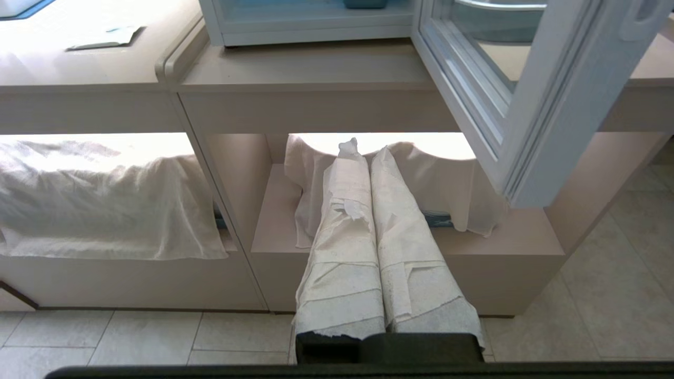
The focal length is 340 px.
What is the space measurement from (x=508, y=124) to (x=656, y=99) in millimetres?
433

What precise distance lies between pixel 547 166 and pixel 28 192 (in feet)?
3.90

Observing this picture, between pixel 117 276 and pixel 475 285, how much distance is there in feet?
3.47

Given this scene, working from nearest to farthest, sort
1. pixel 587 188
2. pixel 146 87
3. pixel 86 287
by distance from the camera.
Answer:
pixel 146 87, pixel 587 188, pixel 86 287

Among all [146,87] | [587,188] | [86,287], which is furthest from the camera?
[86,287]

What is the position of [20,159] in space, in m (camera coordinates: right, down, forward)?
(-0.848, -0.082, 0.912)

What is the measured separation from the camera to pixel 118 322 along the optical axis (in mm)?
1195

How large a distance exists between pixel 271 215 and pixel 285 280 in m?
0.20

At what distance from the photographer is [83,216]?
36.49 inches

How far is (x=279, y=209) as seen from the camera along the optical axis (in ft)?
3.26

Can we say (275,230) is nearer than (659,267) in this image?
Yes

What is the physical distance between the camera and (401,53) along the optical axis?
0.58 m

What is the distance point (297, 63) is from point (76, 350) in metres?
1.24

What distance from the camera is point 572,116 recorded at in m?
0.24

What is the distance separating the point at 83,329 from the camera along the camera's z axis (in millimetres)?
1183

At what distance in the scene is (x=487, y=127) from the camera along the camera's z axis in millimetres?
339

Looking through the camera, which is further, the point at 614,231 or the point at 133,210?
the point at 614,231

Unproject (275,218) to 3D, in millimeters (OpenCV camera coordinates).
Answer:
(-178, 79, 974)

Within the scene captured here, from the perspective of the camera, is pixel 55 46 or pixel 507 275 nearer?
pixel 55 46

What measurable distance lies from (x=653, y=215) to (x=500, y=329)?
2.924 feet

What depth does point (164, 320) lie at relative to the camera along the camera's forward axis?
119.4 centimetres

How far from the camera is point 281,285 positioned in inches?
40.45

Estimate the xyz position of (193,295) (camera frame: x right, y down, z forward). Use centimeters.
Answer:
(-46.6, 33.8, 110.2)
